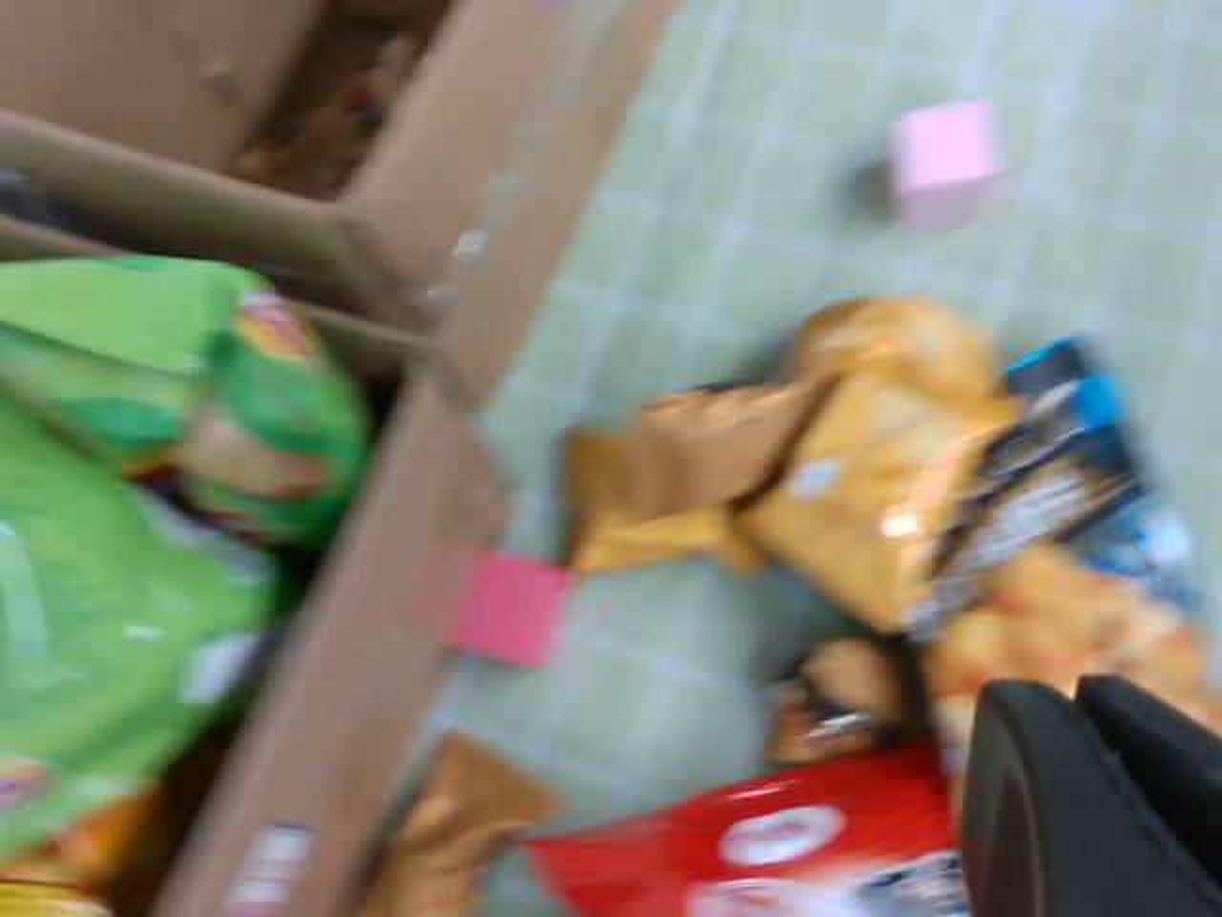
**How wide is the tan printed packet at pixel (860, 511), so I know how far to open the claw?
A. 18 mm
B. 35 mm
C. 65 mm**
C

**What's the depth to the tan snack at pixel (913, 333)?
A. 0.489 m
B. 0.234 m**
A

